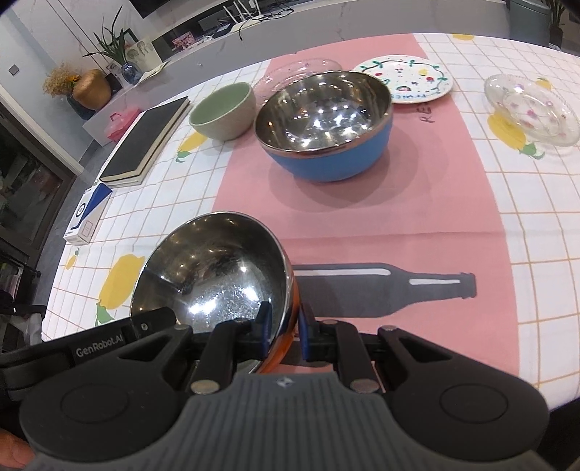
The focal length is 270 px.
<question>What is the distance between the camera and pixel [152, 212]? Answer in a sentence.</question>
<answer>The camera sees pixel [152, 212] at a depth of 34.7 cm.</answer>
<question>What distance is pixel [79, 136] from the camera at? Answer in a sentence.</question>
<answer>From the viewpoint of this photo, pixel [79, 136] is 180.8 cm away.</answer>
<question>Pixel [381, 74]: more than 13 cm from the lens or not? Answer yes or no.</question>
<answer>yes</answer>
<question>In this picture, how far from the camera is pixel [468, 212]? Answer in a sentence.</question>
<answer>In this image, the depth of pixel [468, 212] is roughly 19.2 cm.</answer>
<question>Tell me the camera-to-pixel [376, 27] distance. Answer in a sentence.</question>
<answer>In this image, the depth of pixel [376, 27] is roughly 101.1 cm.</answer>
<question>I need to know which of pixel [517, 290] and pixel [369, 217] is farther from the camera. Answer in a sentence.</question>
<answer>In terms of distance to the camera, between pixel [517, 290] and pixel [369, 217] the larger belongs to pixel [369, 217].</answer>
